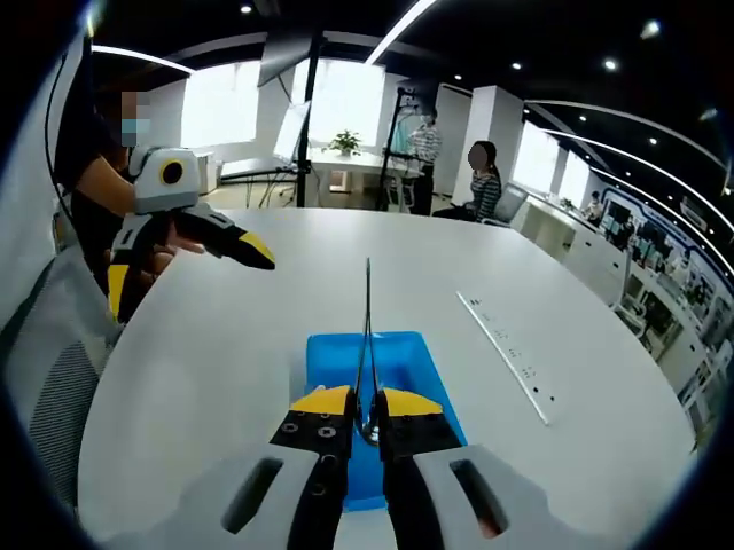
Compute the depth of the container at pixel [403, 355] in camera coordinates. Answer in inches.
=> 10
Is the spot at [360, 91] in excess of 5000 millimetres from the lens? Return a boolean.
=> false
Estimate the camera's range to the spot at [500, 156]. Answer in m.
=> 3.26
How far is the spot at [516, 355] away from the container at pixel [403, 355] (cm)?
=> 19
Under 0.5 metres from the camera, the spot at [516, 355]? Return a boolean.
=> true
